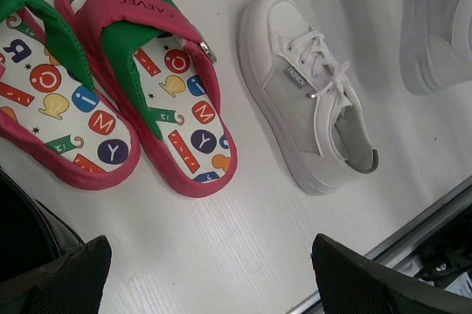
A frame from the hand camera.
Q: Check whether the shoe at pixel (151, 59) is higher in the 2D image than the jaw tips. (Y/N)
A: Y.
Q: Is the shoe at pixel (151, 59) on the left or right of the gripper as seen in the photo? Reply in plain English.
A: For alignment with the shoe at pixel (151, 59), the direction of travel is left.
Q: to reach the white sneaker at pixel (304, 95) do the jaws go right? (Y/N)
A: Y.
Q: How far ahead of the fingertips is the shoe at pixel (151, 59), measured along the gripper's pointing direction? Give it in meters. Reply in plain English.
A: Depth-wise, along the approach, the shoe at pixel (151, 59) lies in front of the fingers by 0.242 m.
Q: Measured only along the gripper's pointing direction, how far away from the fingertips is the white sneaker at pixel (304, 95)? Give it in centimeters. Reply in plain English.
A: The white sneaker at pixel (304, 95) lies ahead of the gripper tips, along the gripper axis, by 23.5 cm.
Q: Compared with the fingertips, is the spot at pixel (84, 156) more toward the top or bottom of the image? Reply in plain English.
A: The spot at pixel (84, 156) is closer to the top edge than the fingertips.
